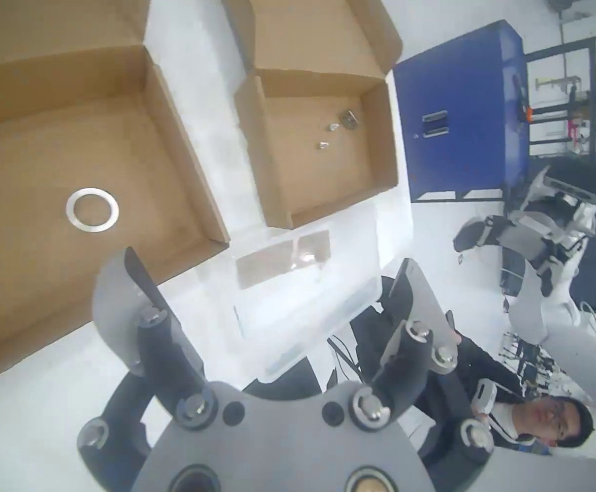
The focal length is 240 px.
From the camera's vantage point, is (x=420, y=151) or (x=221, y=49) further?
(x=420, y=151)

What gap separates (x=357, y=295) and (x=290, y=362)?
0.287m

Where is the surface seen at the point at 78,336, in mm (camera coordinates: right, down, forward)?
(-265, 109, 257)

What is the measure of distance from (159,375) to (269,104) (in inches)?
16.56

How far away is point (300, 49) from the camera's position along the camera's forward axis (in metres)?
0.351

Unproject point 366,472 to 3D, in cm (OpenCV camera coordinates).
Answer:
(1.6, 5.1, 5.0)

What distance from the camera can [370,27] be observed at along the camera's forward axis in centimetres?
44.7

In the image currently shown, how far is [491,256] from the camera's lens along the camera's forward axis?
13.475ft

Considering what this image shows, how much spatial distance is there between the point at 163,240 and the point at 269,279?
0.187 m

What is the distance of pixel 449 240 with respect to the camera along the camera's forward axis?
9.449ft

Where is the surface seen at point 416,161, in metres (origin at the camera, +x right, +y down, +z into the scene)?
(0.613, -0.439, 1.241)

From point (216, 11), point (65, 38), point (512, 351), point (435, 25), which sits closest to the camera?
point (65, 38)

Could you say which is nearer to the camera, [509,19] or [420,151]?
[420,151]

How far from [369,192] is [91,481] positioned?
0.670m

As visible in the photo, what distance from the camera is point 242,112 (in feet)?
1.131

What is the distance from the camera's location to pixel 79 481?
0.254 meters

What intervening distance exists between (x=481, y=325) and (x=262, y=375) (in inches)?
204.36

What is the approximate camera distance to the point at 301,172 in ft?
1.448

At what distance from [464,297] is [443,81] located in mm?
3335

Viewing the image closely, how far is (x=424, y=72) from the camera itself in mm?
1054

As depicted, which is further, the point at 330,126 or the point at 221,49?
the point at 330,126

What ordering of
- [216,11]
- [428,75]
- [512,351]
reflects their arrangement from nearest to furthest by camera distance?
[216,11]
[428,75]
[512,351]

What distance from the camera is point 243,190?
376 mm
